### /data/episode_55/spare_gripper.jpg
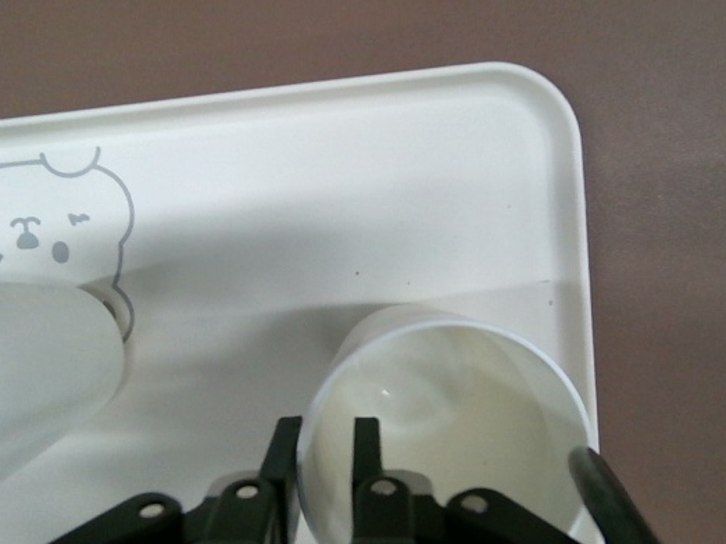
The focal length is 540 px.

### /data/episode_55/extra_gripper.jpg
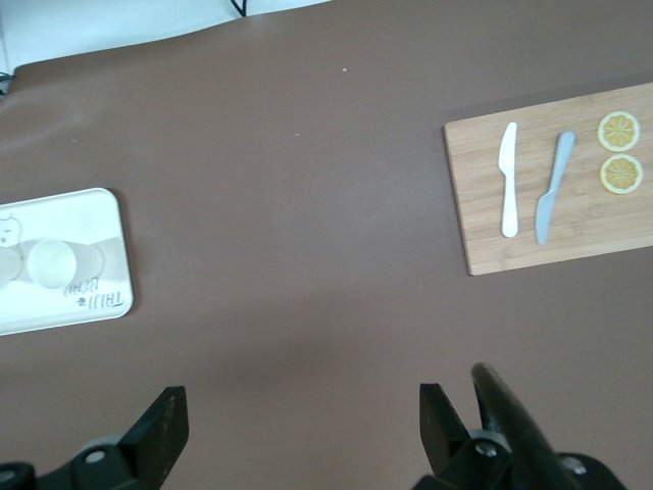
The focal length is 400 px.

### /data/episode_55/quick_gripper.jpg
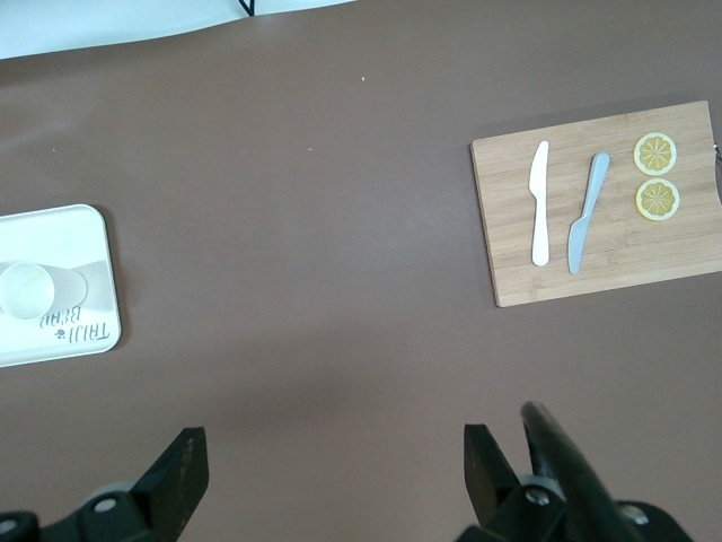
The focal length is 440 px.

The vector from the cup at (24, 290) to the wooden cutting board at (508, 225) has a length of 66.6 cm.
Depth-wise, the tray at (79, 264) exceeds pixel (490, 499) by 52.6 cm.
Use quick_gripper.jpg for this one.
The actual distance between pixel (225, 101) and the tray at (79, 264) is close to 32.5 cm.
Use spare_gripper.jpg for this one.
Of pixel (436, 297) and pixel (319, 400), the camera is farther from pixel (436, 297).
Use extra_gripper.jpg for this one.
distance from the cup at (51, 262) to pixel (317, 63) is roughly 51.9 cm
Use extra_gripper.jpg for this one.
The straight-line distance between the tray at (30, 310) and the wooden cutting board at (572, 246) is 89.6 cm.
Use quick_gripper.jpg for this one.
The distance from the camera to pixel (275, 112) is 63.4 cm.
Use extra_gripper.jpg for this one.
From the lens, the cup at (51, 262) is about 60.1 cm away.
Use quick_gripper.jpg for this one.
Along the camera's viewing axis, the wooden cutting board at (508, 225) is 61.3 cm out.
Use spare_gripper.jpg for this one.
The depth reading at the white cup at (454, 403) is 20.7 cm.
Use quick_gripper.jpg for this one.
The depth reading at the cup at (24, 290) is 58.0 cm.
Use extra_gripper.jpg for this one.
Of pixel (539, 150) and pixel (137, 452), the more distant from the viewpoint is pixel (539, 150).
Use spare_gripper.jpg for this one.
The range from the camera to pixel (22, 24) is 23.0 cm.
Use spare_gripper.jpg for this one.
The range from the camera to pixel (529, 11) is 20.8 cm.
